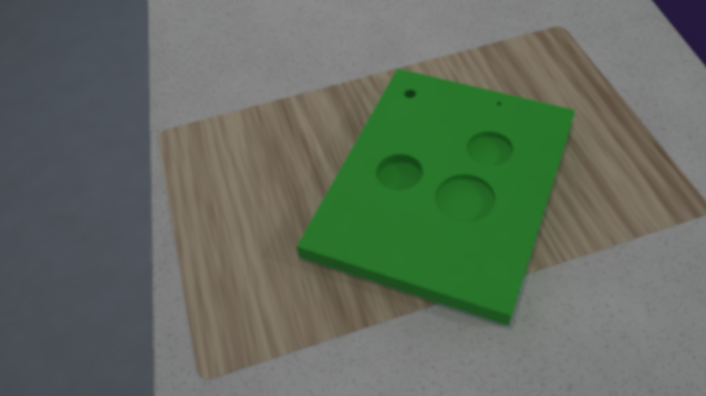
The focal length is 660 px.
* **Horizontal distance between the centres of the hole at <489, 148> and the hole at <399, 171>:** 3.2 in
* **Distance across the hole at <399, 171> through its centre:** 1.6 in
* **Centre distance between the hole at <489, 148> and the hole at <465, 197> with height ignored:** 2.3 in
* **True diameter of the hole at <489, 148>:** 1.6 in
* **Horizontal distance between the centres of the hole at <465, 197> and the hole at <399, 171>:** 2.4 in
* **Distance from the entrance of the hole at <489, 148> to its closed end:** 0.3 in
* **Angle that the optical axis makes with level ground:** 52 degrees
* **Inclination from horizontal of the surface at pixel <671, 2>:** 90 degrees
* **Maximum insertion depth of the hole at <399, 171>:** 0.4 in
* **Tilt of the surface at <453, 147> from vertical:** 90 degrees
